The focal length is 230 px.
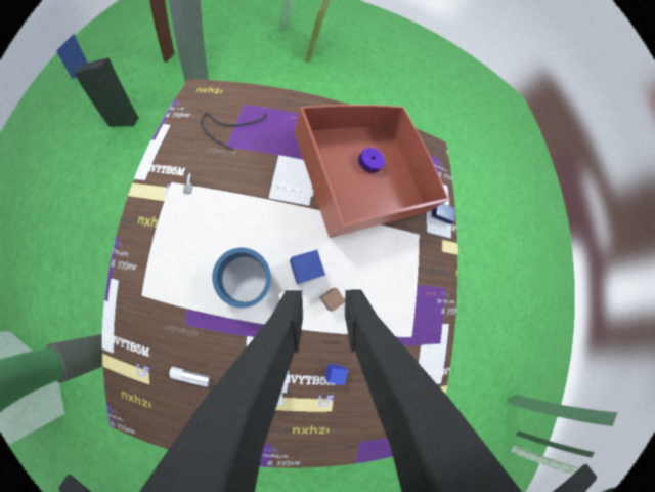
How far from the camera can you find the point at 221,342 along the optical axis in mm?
345

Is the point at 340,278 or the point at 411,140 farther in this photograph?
the point at 411,140

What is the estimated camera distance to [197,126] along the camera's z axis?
0.408 metres

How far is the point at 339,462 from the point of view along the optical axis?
0.339 meters

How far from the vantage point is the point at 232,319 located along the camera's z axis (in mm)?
359

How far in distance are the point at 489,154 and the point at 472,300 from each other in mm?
1640

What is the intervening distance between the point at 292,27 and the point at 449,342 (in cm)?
290.4

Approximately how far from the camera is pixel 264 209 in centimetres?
41.0

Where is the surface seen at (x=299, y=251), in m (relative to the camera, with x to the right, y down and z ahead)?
(-0.050, 0.010, 0.411)

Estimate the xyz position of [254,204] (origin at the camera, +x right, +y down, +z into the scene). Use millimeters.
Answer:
(-133, -75, 407)

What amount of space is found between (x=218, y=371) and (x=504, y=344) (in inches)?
87.76

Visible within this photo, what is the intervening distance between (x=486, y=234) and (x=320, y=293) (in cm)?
189.3

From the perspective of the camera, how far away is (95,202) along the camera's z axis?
0.958 meters

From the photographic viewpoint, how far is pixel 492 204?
180.2 centimetres

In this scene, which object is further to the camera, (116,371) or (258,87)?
(258,87)

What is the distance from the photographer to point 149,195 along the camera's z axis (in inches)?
14.05

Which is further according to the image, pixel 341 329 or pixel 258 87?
pixel 258 87
